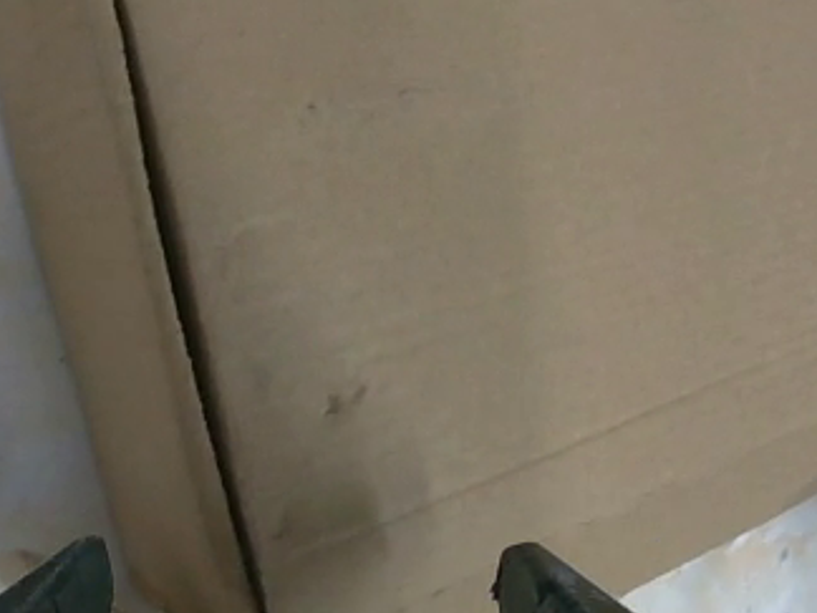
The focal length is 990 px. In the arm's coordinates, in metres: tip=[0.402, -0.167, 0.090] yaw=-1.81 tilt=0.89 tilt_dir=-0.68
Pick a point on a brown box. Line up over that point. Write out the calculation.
Brown box: pixel (563, 190)
Where the gripper would land: (299, 562)
Error right in the image ≈ 0.056 m
Error up in the image ≈ 0.062 m
Image right, in the arm's axes = (cos(yaw), sin(yaw)) = (cos(-1.81), sin(-1.81)) = (-0.237, -0.972)
Image up, in the arm's axes = (-sin(yaw), cos(yaw)) = (0.972, -0.237)
Move = error right * image right + error up * image up = 0.056 * (-0.237, -0.972) + 0.062 * (0.972, -0.237) = (0.047, -0.069) m
Goal = tip + move = (0.402, -0.167) + (0.047, -0.069) = (0.449, -0.236) m
Distance to move = sqrt(0.047^2 + (-0.069)^2) = 0.083 m
Lined up before the move (within 0.02 m)? 0.083 >= 0.02, so no
